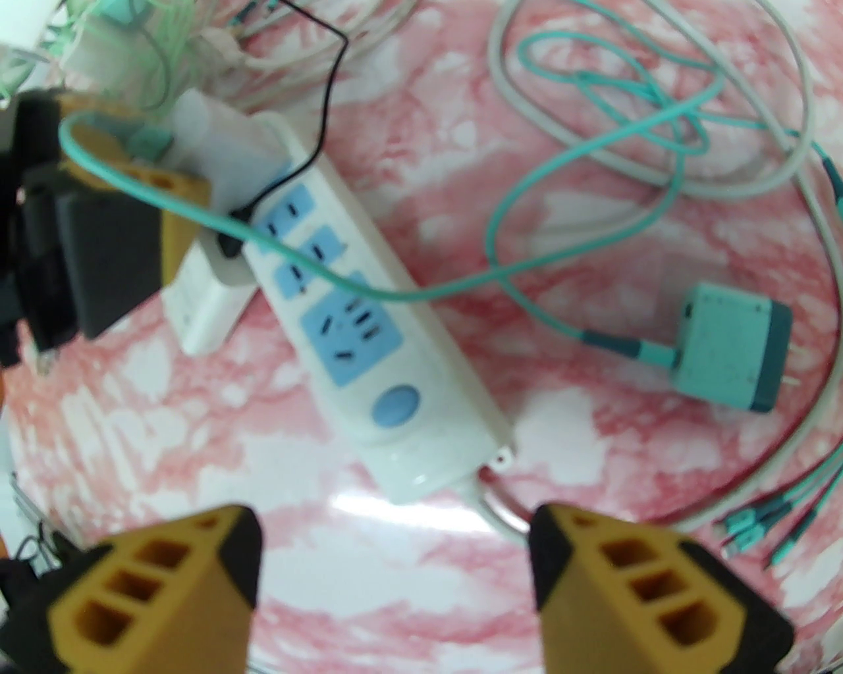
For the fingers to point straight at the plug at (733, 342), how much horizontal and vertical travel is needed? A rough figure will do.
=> Right 0.11m / up 0.03m.
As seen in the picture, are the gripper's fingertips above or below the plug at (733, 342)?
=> Below.
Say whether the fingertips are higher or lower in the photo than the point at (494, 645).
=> Higher.
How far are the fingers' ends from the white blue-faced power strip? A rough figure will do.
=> 0.07m.
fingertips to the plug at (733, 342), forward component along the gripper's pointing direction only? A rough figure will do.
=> 0.04m.
